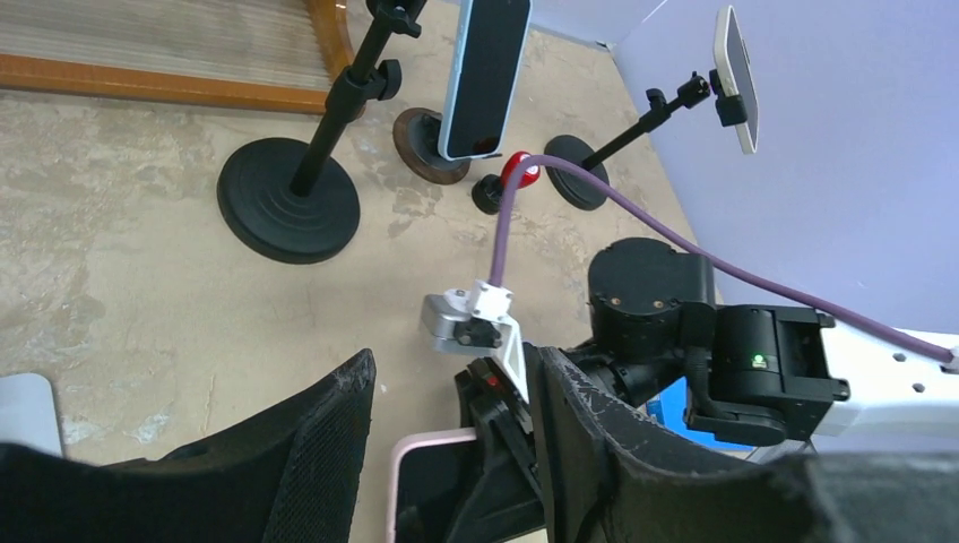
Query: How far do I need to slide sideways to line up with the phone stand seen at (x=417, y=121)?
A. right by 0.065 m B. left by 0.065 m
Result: B.
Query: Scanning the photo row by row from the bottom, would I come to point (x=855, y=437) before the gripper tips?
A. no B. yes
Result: B.
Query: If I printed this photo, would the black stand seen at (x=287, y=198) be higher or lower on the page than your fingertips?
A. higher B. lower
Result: A.
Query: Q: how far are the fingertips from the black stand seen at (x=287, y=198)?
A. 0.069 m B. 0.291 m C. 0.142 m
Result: B.
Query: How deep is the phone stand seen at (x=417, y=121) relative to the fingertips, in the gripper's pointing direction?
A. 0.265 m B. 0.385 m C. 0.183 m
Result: B.
